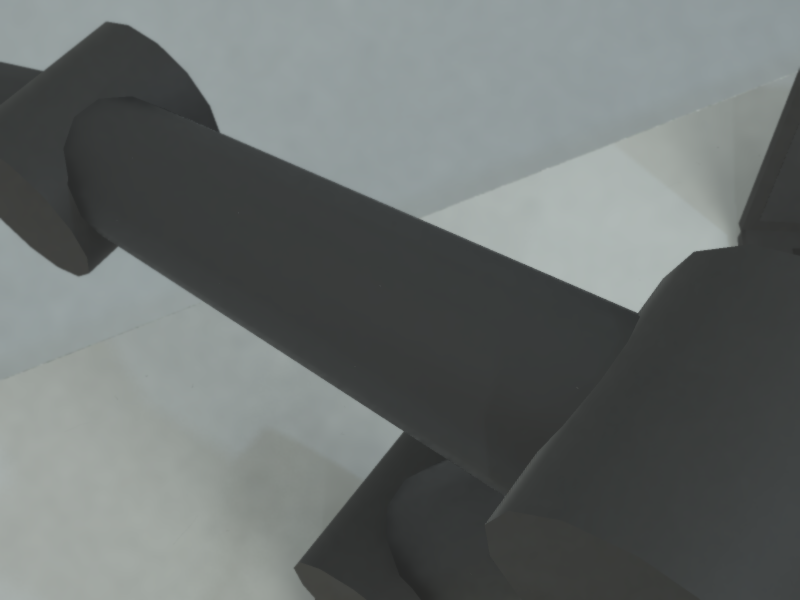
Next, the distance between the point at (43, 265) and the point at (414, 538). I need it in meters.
1.240
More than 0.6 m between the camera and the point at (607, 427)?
no
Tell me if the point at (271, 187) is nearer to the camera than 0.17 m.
no
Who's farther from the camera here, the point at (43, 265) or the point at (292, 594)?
point at (43, 265)
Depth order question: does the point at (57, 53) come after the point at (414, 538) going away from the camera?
yes
